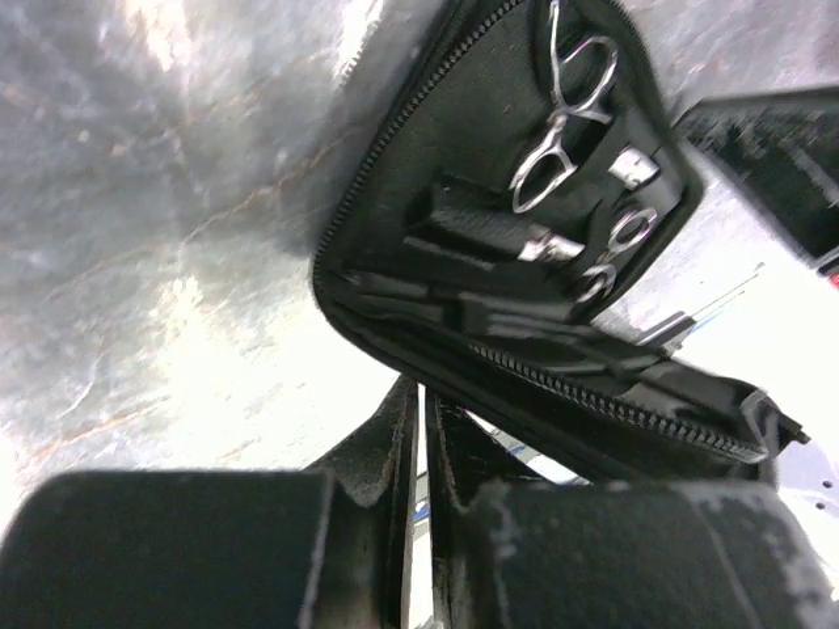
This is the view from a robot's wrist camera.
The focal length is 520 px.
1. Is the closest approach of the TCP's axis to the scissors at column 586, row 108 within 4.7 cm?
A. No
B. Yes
A.
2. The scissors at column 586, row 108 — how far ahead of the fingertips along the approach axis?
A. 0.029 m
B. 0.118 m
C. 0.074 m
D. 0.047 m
C.
